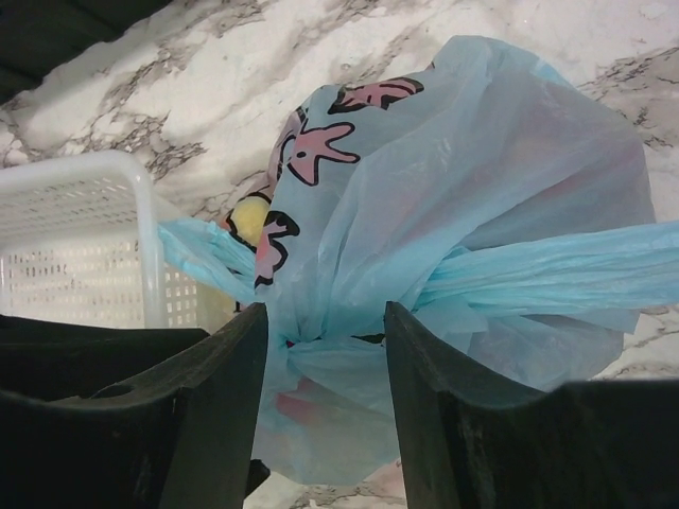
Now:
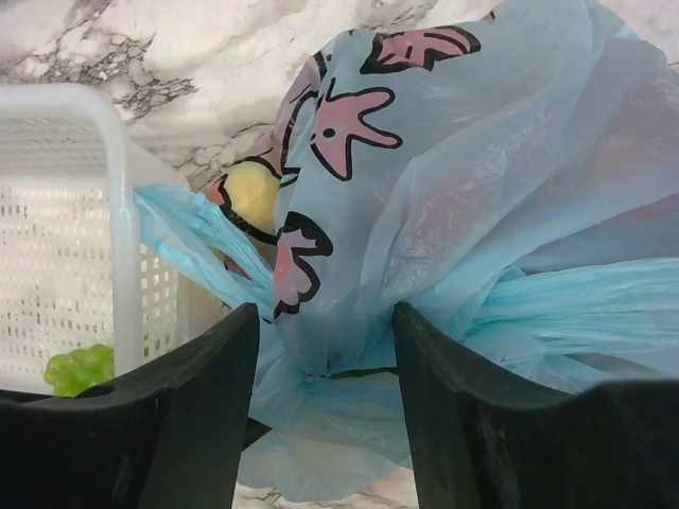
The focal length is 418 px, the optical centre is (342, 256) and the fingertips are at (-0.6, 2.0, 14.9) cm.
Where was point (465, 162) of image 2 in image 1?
[400, 160]
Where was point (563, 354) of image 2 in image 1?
[507, 315]
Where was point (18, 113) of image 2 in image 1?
[62, 180]
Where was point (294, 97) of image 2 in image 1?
[281, 141]
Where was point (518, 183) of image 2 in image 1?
[444, 176]
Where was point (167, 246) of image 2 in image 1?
[188, 264]
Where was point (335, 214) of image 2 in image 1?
[303, 208]
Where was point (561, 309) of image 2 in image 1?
[497, 280]
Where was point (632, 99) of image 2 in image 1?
[528, 110]
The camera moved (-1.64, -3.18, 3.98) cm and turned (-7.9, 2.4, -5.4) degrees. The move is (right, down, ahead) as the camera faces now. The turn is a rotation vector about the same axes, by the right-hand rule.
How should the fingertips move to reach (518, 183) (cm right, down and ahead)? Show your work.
In image 1: (444, 176)
Lens distortion: small
Corrected for the turn = (444, 176) rotated by (7.9, -2.4, 5.4) degrees = (439, 125)
Parallax in x = 439 - 518 = -79 px
Pixels from centre = 439 - 342 = 97 px
Depth = (focal length · move right - pixels from centre · move ahead) / parallax = (418 · (-1.64) - 97 · 3.98) / (-79) = (-685.52 - 386.06) / (-79) = -1071.58 / (-79) = 13.6 cm
Right of the camera = (x - centre x) · depth / focal length = (518 - 342) · 13.6 / 418 = 5.7 cm
Down from the camera = (y - centre y) · depth / focal length = (183 - 256) · 13.6 / 418 = -2.4 cm
From the fingertips = (right, down, depth) - fingertips = (5.7, -2.4, 13.6) - (-0.6, 2.0, 14.9) = (6.3, -4.4, -1.3) cm
Would the fingertips close on that exact spot? no
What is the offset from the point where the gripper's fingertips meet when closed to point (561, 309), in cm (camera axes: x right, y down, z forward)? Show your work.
In image 1: (497, 280)
Lens distortion: small
Corrected for the turn = (497, 280) rotated by (7.9, -2.4, 5.4) degrees = (477, 236)
Parallax in x = 477 - 561 = -84 px
Pixels from centre = 477 - 342 = 135 px
Depth = (focal length · move right - pixels from centre · move ahead) / parallax = (418 · (-1.64) - 135 · 3.98) / (-84) = (-685.52 - 537.3) / (-84) = -1222.82 / (-84) = 14.6 cm
Right of the camera = (x - centre x) · depth / focal length = (561 - 342) · 14.6 / 418 = 7.6 cm
Down from the camera = (y - centre y) · depth / focal length = (309 - 256) · 14.6 / 418 = 1.9 cm
From the fingertips = (right, down, depth) - fingertips = (7.6, 1.9, 14.6) - (-0.6, 2.0, 14.9) = (8.2, -0.1, -0.3) cm
Would the fingertips close on that exact spot? no
